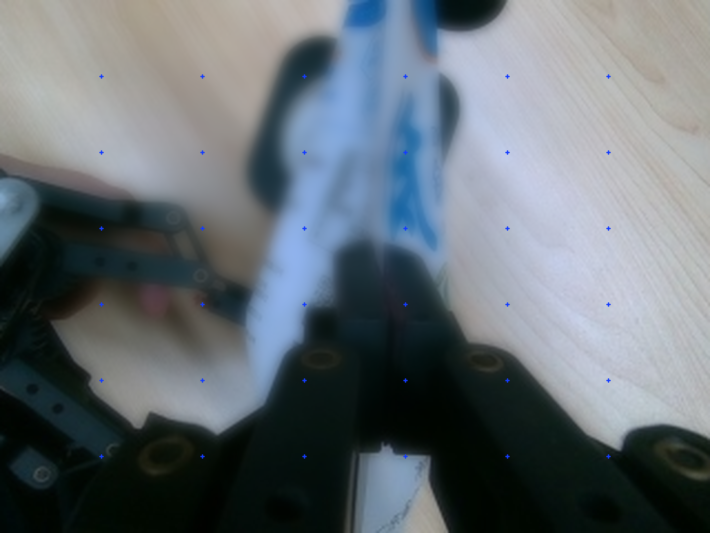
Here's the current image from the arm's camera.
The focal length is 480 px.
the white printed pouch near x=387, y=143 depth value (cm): 11.5
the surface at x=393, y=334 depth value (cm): 8.1
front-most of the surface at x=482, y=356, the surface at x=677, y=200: surface at x=482, y=356
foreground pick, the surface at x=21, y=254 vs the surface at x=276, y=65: surface at x=21, y=254
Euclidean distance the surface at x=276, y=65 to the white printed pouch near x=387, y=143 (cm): 18.5
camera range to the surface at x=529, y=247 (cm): 27.0
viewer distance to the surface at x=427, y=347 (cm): 7.9
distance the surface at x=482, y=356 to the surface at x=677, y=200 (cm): 25.7
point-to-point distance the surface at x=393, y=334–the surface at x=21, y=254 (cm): 12.7
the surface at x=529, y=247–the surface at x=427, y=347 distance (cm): 21.0
